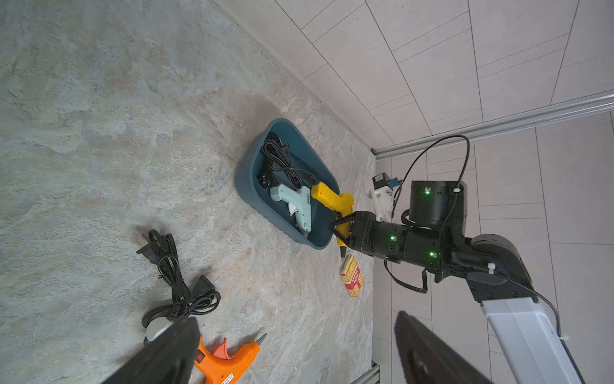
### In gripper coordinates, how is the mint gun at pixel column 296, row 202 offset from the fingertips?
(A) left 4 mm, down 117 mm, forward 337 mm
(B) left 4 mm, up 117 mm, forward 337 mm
A

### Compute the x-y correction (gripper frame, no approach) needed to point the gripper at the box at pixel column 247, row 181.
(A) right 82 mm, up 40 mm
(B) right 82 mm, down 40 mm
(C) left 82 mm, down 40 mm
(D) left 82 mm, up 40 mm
C

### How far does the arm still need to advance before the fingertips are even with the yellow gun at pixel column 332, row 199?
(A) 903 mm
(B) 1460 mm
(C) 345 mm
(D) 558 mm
C

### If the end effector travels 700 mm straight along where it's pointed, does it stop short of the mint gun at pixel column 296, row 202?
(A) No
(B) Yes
A

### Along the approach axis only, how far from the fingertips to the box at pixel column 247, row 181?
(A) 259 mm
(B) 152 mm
A

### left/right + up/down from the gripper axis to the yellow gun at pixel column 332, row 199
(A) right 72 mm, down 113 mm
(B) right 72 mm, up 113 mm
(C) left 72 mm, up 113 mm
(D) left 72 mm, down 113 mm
A

